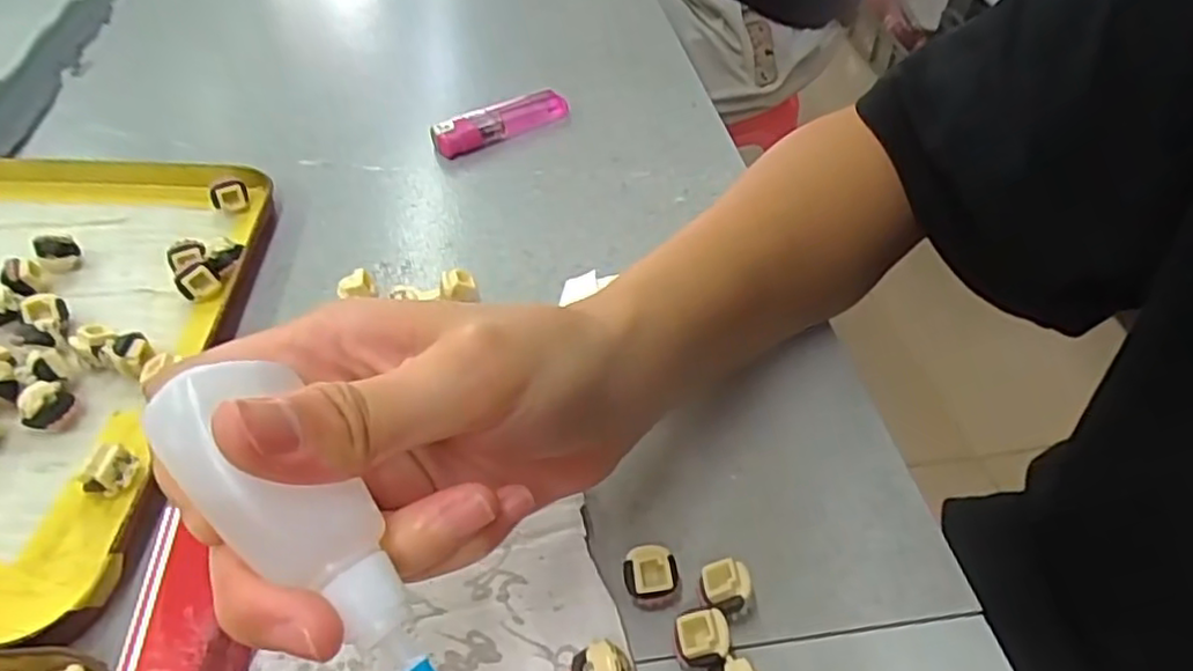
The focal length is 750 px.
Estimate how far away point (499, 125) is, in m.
0.41
